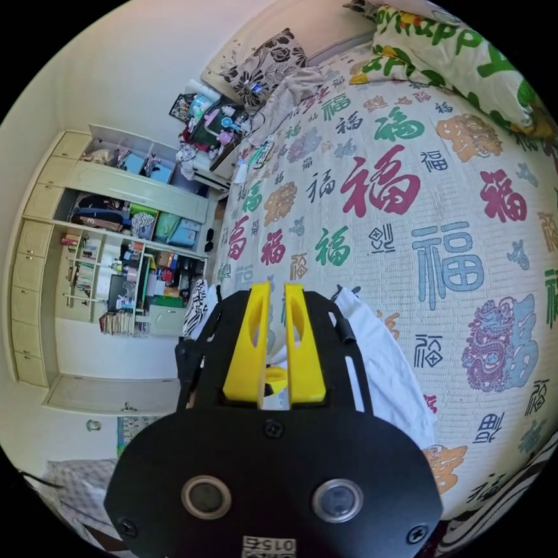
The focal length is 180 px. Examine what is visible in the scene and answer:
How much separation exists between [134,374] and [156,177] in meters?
2.69

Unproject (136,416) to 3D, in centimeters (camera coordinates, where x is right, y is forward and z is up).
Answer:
(-150.3, 117.9, -140.5)

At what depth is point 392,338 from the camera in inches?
10.59

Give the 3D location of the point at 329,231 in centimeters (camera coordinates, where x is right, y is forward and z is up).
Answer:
(12.1, 41.5, 11.4)

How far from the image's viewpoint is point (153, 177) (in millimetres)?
1775

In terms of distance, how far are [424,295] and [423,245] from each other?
3.45 inches

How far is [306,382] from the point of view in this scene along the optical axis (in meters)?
0.06

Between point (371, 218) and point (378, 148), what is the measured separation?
201 millimetres

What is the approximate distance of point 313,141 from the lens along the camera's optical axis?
1.734ft

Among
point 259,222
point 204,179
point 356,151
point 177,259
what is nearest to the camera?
point 356,151

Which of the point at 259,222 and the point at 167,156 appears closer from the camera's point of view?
the point at 259,222

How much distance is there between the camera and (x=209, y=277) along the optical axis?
204.4 cm

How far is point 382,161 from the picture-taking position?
332 mm

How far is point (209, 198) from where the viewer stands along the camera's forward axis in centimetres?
221.5

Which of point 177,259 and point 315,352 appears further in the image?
point 177,259

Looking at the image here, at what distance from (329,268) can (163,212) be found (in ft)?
7.25

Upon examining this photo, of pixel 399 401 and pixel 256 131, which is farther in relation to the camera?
pixel 256 131

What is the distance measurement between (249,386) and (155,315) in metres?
2.27

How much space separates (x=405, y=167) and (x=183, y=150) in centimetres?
176.8

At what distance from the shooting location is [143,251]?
5.570ft

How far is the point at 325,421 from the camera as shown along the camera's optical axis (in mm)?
43

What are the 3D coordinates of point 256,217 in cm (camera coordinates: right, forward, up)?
(-8.8, 68.2, 24.1)

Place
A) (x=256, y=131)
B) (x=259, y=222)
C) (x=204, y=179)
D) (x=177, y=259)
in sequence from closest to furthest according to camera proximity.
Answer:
1. (x=259, y=222)
2. (x=256, y=131)
3. (x=204, y=179)
4. (x=177, y=259)
